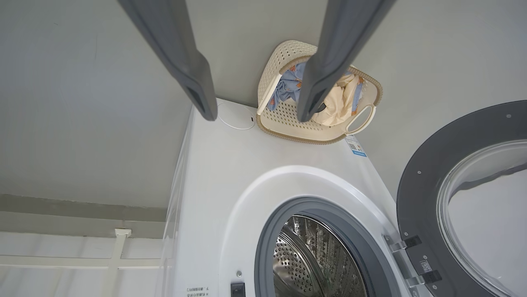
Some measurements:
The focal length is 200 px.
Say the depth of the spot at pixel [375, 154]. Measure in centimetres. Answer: 91.1
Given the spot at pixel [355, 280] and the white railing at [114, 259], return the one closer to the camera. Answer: spot at pixel [355, 280]
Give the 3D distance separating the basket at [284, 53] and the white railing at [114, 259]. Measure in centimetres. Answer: 105.1
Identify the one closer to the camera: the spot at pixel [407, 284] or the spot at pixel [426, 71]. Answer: spot at pixel [407, 284]
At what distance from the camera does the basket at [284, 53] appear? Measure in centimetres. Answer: 41.3
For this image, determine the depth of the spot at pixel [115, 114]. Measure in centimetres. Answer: 55.4
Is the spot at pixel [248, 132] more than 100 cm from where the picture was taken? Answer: No.
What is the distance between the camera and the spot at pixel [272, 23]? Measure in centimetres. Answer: 43.8
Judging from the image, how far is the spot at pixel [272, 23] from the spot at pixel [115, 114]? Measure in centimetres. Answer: 47.3
